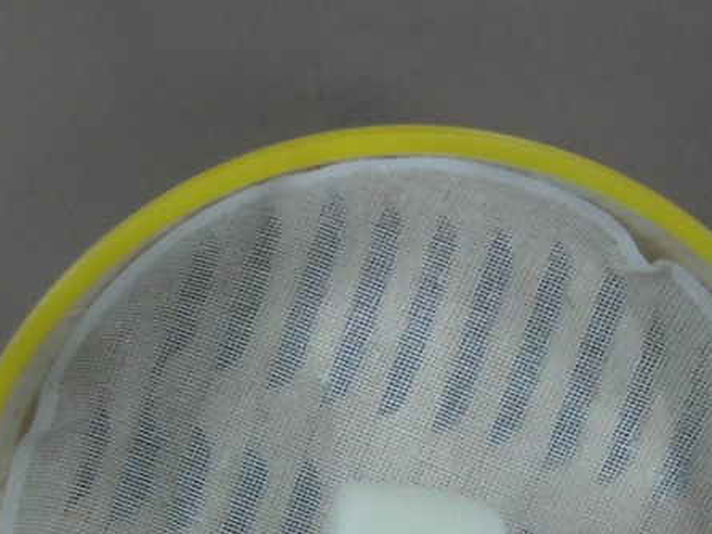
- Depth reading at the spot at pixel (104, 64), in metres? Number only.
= 0.226
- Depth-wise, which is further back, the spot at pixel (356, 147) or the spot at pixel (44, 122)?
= spot at pixel (44, 122)
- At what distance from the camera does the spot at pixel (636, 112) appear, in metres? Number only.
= 0.225
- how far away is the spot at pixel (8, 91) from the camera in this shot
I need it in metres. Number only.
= 0.227
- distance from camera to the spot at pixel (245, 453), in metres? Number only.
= 0.203
